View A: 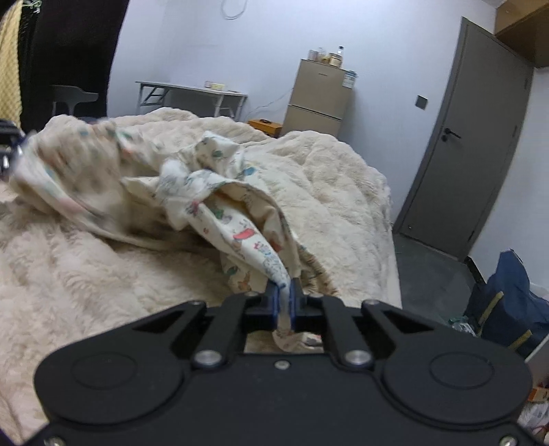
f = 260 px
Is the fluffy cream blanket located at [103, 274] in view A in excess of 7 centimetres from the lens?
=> yep
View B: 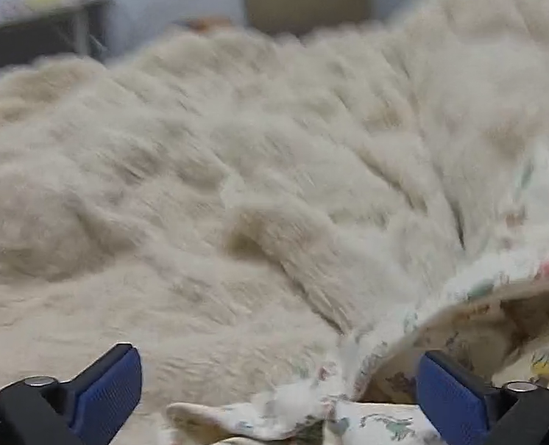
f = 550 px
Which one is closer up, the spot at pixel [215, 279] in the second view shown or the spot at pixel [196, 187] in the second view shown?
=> the spot at pixel [215, 279] in the second view shown
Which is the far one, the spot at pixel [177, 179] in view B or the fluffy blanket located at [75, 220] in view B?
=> the spot at pixel [177, 179] in view B
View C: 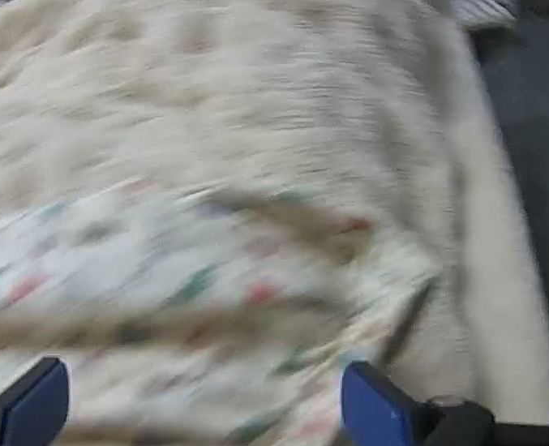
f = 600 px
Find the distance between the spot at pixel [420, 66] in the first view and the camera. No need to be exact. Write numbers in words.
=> one hundred fifty centimetres
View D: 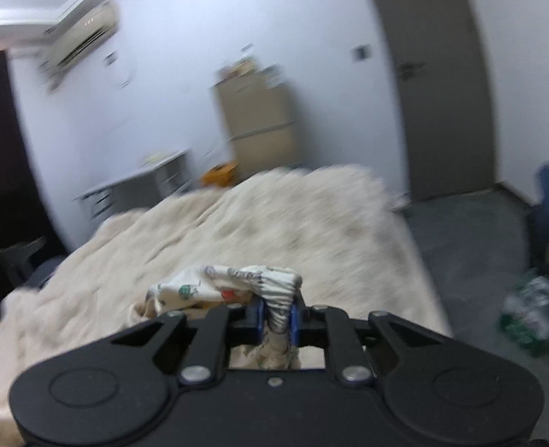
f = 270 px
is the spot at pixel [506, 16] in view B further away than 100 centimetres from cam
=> nope
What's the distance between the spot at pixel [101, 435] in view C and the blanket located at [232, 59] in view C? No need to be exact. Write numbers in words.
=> thirty-five centimetres
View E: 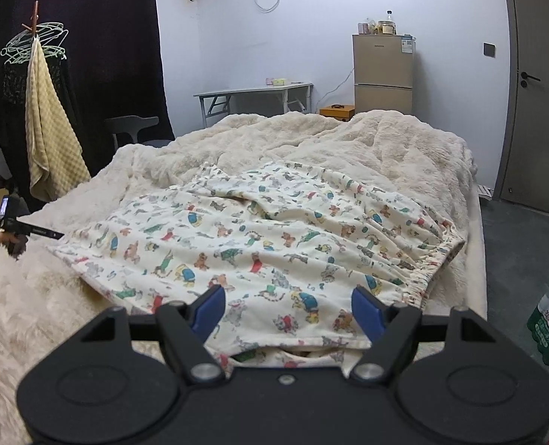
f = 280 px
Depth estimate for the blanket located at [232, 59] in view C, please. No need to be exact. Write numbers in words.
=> forty-nine centimetres
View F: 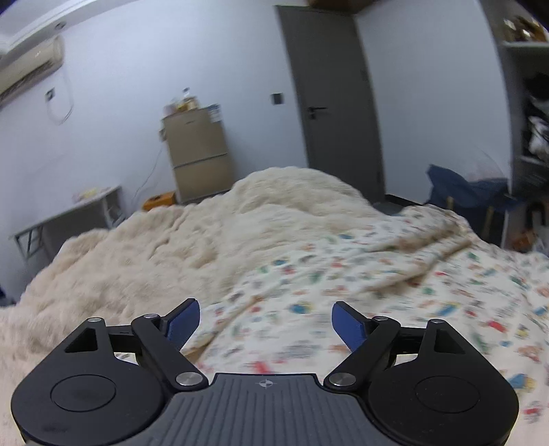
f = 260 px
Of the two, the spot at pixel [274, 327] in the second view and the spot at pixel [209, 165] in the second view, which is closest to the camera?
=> the spot at pixel [274, 327] in the second view
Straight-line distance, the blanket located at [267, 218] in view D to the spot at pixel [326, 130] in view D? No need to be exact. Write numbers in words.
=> one hundred thirty-seven centimetres
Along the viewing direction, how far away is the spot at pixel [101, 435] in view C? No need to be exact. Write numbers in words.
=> twenty-two centimetres
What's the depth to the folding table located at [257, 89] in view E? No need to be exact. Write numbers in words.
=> one hundred ninety-seven centimetres
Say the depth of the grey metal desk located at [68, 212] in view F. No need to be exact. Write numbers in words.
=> one hundred forty-three centimetres
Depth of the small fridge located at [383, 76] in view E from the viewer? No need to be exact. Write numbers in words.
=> one hundred forty-three centimetres
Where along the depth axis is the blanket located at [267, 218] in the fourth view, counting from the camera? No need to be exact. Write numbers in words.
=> fifty-nine centimetres
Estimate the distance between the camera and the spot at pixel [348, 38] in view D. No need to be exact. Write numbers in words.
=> one hundred forty-four centimetres
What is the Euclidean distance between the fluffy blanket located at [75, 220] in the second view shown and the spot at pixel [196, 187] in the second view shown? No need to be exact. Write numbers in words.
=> thirteen centimetres
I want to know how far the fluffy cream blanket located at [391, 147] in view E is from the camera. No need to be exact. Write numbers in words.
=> sixty-nine centimetres
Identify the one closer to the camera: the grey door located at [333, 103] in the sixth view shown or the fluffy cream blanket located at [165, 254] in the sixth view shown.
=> the fluffy cream blanket
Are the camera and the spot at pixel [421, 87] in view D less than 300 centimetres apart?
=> yep
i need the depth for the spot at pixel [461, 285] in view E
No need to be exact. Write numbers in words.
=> thirty-eight centimetres
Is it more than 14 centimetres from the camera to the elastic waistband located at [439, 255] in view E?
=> yep
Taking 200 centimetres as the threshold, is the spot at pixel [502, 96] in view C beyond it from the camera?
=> nope
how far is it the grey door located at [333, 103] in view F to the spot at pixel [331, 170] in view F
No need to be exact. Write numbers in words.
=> sixty-two centimetres
